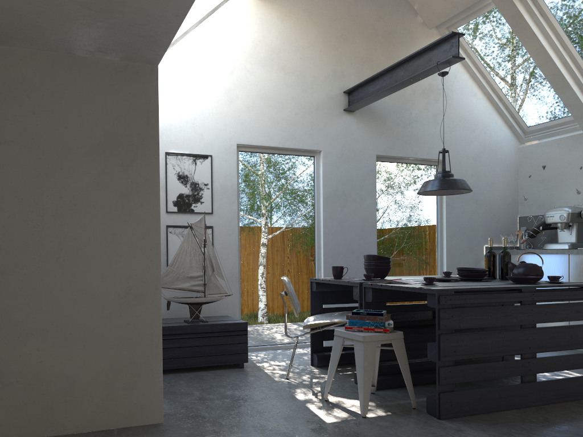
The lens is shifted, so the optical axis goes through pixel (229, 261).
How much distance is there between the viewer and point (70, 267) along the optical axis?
2791 mm

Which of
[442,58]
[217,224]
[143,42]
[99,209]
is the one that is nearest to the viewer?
[143,42]

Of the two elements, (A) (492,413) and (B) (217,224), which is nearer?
(A) (492,413)

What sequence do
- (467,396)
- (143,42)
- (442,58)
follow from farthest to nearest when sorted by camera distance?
(442,58) → (467,396) → (143,42)

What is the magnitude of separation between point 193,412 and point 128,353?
2.02ft

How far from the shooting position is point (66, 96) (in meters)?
2.78

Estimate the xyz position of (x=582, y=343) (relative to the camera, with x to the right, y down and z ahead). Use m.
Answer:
(2.42, 0.57, 3.42)

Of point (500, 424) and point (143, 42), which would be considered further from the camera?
point (500, 424)

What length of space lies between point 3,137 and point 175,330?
6.90ft

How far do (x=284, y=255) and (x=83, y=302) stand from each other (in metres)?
2.90

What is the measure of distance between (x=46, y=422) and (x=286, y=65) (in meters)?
4.16

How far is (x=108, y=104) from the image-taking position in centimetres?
285

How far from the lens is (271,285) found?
5276 mm

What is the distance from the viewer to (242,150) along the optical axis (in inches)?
202

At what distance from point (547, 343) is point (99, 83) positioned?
10.7 ft

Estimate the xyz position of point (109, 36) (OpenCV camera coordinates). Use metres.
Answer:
(-0.60, -1.15, 2.55)

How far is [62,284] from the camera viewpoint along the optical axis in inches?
109

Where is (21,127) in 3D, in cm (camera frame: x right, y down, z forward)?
(-112, -73, 270)

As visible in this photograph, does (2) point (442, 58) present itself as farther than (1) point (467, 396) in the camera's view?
Yes

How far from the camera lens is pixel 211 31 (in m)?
4.93

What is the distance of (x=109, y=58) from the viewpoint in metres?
2.84

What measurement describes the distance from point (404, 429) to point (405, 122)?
13.1ft

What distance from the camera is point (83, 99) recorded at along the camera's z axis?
2.81 meters
